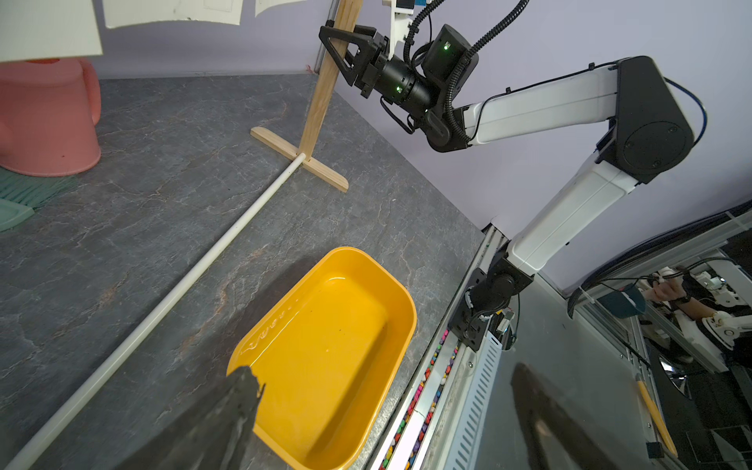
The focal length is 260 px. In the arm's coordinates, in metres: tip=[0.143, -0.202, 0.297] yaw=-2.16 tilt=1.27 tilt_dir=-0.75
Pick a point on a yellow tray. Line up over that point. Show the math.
Yellow tray: at (325, 366)
Where the gripper would land: (270, 452)
Offset right in the image: about 0.057 m
Offset up in the image: about 0.093 m
Image right, in the arm's axes = (cos(yaw), sin(yaw)) = (cos(-2.16), sin(-2.16)) = (-0.556, -0.831)
Image up, in the arm's axes = (-sin(yaw), cos(yaw)) = (0.831, -0.556)
Move = offset right * image right + offset up * image up = 0.057 * (-0.556, -0.831) + 0.093 * (0.831, -0.556) = (0.046, -0.099) m
New position = tip + move = (0.143, -0.202) + (0.046, -0.099) = (0.189, -0.301) m
Distance to move = sqrt(0.046^2 + (-0.099)^2) = 0.109 m
Lined up already (within 0.02 m)? 0.109 >= 0.02, so no
